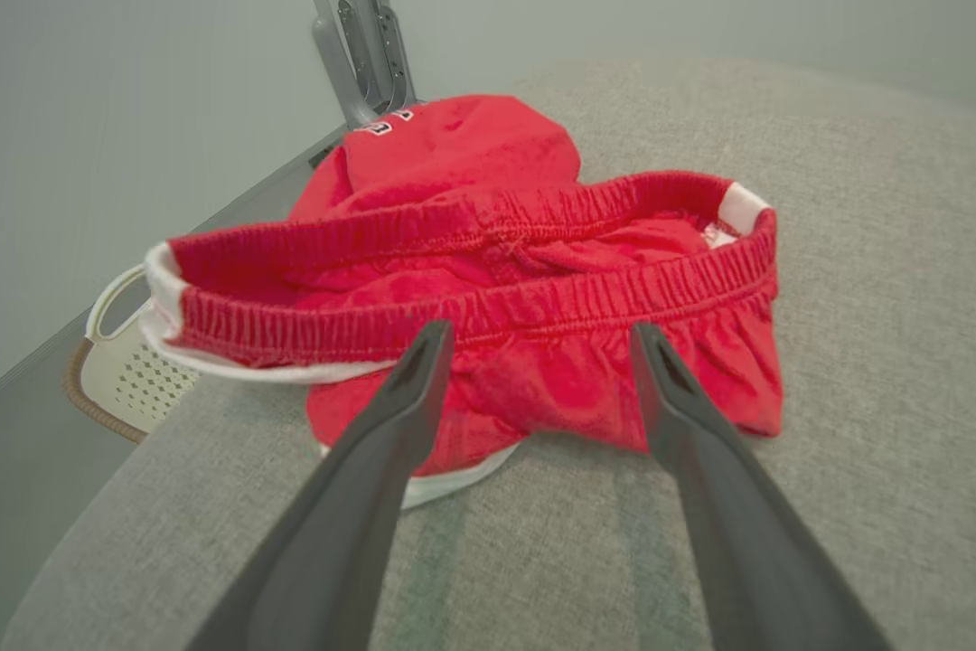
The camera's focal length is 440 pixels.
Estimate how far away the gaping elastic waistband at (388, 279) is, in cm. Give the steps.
Physical size: about 18.5 cm
Endpoints: (159, 312), (775, 225)
Size in the image = sqrt((775 - 159)^2 + (312 - 225)^2) = 622 px
Depth = focal length * physical size / size in the image = 440 * 18.5 / 622 = 13.1 cm
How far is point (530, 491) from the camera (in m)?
0.129
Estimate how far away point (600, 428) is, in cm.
11.4
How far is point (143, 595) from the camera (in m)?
0.122
